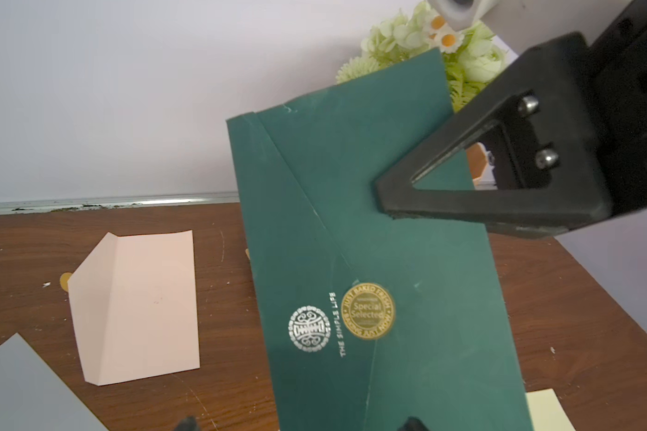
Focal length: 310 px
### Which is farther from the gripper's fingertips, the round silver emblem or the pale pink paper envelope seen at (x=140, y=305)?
pale pink paper envelope

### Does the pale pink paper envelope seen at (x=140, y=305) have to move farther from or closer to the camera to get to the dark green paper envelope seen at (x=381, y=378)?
closer

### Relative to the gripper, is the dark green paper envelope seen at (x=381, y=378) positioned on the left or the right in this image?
right

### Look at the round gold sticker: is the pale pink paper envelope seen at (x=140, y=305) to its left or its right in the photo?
left

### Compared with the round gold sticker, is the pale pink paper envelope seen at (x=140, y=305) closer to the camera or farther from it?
farther

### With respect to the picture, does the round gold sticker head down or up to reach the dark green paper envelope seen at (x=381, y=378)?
down

